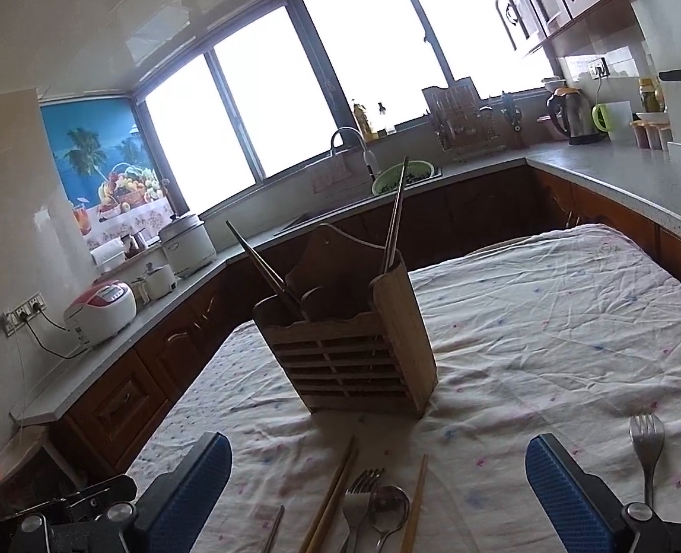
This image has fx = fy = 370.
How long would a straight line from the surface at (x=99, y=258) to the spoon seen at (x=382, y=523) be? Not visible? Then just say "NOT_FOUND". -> About 194.5 cm.
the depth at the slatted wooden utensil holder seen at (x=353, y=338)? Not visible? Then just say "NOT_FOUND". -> About 31.3 cm.
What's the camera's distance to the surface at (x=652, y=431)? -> About 16.9 cm.
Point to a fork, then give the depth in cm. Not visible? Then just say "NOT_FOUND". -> (x=350, y=534), 21.9 cm
